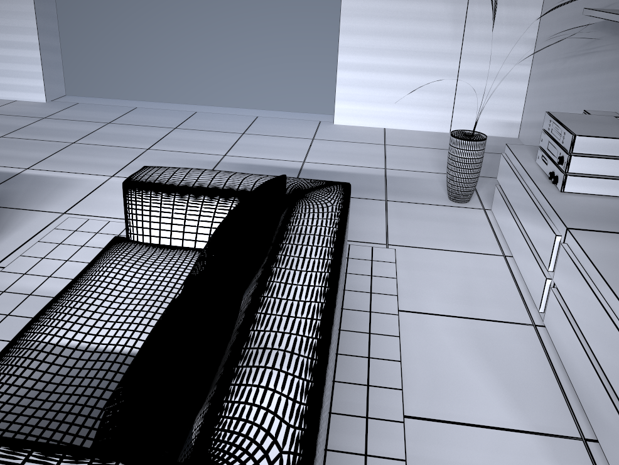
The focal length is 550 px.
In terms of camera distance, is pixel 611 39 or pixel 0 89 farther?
pixel 0 89

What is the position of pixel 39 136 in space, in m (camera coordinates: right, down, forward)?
(-2.16, -0.77, 4.36)

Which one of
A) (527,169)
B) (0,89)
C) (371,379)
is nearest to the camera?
(371,379)

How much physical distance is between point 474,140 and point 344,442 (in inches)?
82.2

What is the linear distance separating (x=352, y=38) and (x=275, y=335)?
3939mm

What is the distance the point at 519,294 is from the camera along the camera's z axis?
2.58 m

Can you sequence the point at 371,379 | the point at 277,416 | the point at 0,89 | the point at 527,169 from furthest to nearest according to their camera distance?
the point at 0,89 → the point at 527,169 → the point at 371,379 → the point at 277,416

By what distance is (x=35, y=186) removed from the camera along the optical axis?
3433mm

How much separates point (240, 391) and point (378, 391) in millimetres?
927

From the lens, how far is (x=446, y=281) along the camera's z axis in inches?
104

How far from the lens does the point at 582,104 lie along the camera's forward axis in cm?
350

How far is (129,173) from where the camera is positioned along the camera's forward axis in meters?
3.71

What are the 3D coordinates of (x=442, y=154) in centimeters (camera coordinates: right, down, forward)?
(107, -63, 440)

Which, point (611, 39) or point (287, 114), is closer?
point (611, 39)

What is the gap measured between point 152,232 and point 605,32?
2.84 m

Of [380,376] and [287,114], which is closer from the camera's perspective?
[380,376]

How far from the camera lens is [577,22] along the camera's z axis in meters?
3.63

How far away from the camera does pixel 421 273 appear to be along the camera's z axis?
2702 millimetres

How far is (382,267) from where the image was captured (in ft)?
8.96

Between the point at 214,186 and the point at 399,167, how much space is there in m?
2.22

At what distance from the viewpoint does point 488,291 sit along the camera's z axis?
2582 millimetres

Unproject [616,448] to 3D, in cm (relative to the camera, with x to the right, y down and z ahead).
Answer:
(87, 61, 165)

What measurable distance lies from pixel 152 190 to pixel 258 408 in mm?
1233
